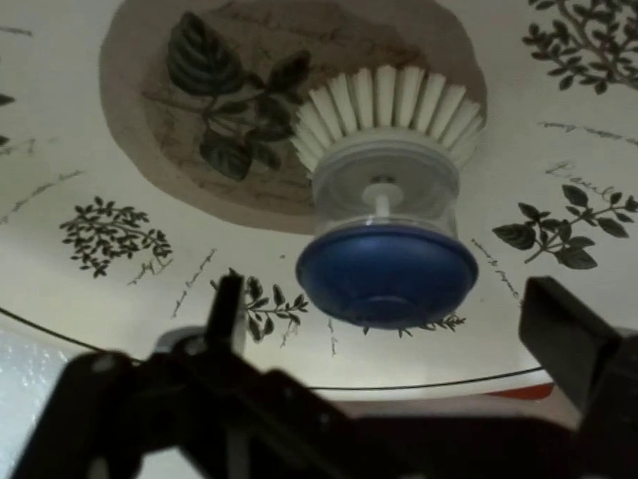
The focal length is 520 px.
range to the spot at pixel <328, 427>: 84 mm.
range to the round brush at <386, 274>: 157 mm.
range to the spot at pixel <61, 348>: 272 mm.
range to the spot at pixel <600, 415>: 90 mm.
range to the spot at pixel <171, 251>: 285 mm.
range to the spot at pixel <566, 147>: 202 mm.
